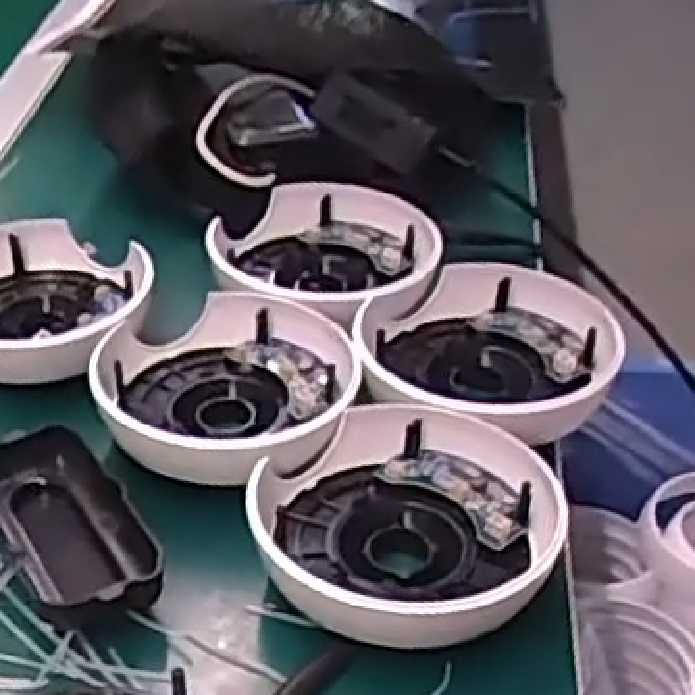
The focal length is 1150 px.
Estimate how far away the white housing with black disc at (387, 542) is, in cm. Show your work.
Opposite edges: (247, 525), (569, 525)
Physical span: about 12.4 cm
Apparent span = 569 - 247 = 322 px
Distance from the camera = focal length * physical span / apparent span = 1150 * 12.4 / 322 = 44.3 cm
